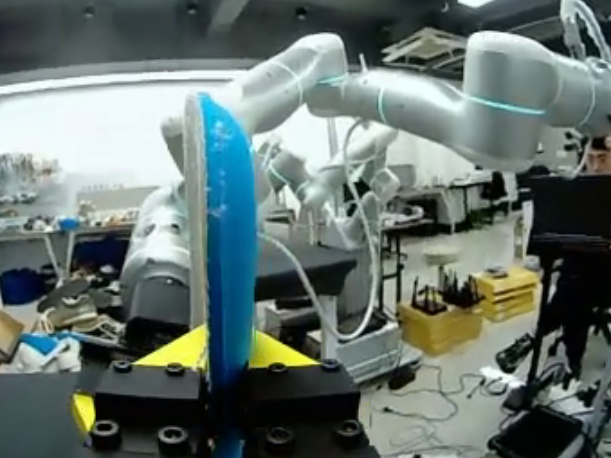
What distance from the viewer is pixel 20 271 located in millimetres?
3364

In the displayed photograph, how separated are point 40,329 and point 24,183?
147.51 inches

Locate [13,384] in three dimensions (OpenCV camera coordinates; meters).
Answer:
(-0.500, 0.304, 0.495)

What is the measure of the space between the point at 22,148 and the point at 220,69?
2.77 m

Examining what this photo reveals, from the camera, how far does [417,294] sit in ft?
7.74

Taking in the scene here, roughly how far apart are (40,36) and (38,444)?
4.73m

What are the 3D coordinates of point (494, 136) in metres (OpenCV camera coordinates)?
(0.249, -0.110, 0.439)

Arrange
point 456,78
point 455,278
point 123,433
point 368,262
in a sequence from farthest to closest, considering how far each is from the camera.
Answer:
point 456,78
point 455,278
point 368,262
point 123,433

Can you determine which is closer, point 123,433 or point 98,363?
point 123,433

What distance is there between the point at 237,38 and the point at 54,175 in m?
2.90

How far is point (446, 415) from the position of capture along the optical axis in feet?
4.92

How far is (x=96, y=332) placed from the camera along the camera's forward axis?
3.784 ft

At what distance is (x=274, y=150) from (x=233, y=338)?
1.39 metres

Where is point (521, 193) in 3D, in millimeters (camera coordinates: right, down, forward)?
(3572, -463, 5500)

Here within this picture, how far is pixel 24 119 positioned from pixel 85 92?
35.37 inches

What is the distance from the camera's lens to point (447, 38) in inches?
163.43

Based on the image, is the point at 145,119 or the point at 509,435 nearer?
the point at 509,435

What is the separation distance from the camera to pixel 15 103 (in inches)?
141.38

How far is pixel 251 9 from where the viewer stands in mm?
4263

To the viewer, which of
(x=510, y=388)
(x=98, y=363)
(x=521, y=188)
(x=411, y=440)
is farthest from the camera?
(x=521, y=188)

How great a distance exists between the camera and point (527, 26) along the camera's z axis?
3.83 metres

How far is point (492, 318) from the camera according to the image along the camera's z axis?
2401 mm

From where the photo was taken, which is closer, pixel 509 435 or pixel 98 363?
pixel 98 363
